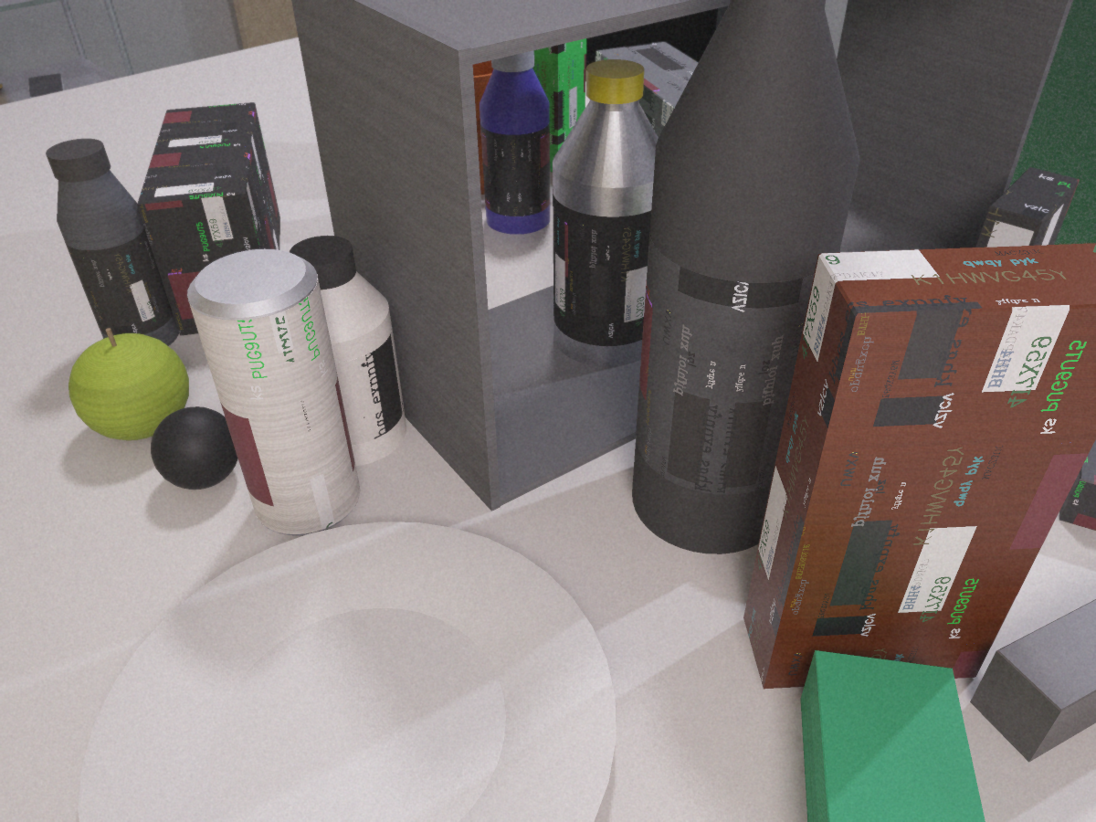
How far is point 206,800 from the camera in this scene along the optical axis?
32.5cm

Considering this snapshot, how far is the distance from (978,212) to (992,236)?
0.325 feet

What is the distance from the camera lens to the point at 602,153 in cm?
45.8

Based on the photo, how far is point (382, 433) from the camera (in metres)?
0.470

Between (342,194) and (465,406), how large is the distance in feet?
0.433

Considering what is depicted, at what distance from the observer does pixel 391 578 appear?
1.317 feet

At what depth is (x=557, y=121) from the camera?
73.2 cm

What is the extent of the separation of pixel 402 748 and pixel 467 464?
0.151 meters

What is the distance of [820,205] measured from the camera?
0.313 m

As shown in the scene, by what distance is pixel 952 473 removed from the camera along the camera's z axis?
29.1 centimetres

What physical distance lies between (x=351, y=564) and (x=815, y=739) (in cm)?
21.2

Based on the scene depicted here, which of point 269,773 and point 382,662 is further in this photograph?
point 382,662

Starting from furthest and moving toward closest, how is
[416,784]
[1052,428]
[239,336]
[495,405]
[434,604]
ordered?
[495,405], [434,604], [239,336], [416,784], [1052,428]

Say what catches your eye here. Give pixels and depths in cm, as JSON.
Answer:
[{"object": "bottle", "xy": [109, 243], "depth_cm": 50.8}]

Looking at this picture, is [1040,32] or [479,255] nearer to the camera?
[479,255]

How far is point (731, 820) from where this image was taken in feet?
1.059

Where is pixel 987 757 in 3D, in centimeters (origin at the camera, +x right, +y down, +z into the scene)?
(17.0, 13.4, 34.1)

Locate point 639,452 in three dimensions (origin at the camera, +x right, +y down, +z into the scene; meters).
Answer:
(0.044, 0.020, 0.421)
